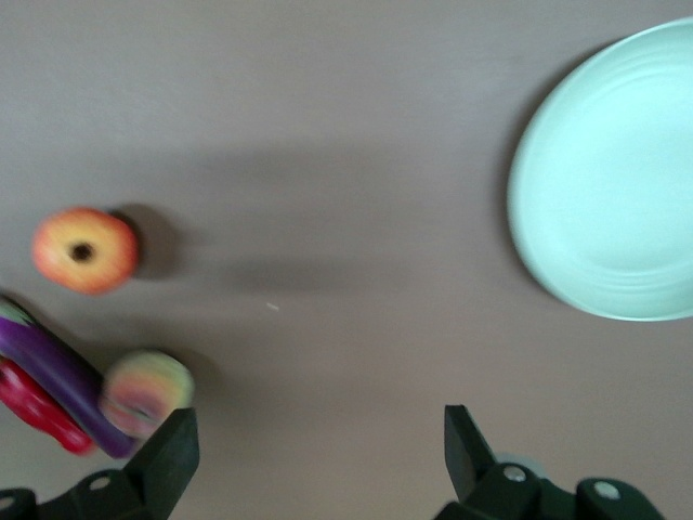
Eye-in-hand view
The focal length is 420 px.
Which side of centre would the green plate at [600, 189] appear on in a copy of this photo wrongly mirrored left-to-right once, left or right?
Answer:
left
Scanning this image right to left, as in Arabic, would you reach the red chili pepper at [25, 398] after or before the centre?
Answer:
after
Is the green plate at [600, 189] farther from the left or right edge of the photo?
Answer:
left
